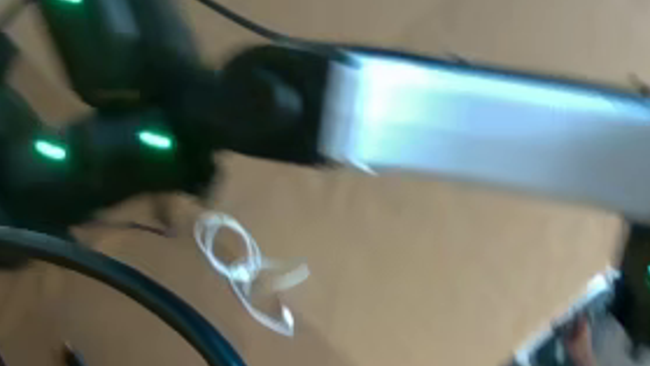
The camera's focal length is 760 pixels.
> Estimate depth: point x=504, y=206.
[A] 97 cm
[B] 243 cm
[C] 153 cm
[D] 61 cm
A
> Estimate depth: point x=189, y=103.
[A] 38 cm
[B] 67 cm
A
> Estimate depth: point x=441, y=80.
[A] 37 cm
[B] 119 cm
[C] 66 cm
A
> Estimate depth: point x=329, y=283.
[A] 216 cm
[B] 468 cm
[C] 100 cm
C
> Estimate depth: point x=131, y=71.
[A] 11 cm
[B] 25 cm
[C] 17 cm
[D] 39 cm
D
